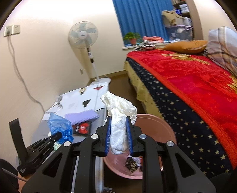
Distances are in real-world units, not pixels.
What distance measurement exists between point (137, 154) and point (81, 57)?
5.595 feet

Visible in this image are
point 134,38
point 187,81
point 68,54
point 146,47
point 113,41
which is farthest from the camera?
point 134,38

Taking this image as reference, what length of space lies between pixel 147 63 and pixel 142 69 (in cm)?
4.8

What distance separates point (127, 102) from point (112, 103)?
0.024 m

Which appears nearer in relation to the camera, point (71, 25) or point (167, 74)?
point (167, 74)

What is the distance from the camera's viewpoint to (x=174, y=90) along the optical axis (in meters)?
0.233

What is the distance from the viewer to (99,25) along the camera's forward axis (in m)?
1.168

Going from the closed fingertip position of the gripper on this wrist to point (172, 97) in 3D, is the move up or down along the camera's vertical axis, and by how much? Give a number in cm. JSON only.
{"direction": "up", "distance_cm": 3.5}

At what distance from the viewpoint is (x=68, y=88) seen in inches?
36.08

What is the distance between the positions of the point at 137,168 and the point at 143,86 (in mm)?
467

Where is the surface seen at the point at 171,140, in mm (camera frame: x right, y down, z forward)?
(177, 139, 240)

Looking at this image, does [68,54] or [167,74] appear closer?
[167,74]

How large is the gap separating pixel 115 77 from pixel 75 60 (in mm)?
794

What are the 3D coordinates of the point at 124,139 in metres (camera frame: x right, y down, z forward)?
(0.007, 0.049, 0.099)

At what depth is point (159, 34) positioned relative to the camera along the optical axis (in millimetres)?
1768

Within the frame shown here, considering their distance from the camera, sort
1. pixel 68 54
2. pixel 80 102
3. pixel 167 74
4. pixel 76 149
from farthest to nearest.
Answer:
pixel 68 54 → pixel 80 102 → pixel 167 74 → pixel 76 149

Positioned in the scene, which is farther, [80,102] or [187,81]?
[80,102]

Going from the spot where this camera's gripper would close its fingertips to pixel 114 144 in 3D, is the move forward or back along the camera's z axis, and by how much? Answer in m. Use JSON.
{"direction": "back", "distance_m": 0.036}

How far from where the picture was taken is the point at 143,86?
0.517 m

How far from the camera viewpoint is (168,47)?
2.437ft

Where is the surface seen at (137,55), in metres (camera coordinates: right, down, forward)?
(0.169, -0.363, 0.720)

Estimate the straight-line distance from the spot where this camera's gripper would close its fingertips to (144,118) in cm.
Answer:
25.3

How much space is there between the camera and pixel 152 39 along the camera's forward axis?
141.0 centimetres

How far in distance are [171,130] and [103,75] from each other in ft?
5.190

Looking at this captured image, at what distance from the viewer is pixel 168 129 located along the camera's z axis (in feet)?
0.901

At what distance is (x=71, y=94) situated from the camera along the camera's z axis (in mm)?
663

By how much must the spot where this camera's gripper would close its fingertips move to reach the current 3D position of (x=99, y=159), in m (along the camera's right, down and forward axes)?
(-0.058, 0.147, 0.094)
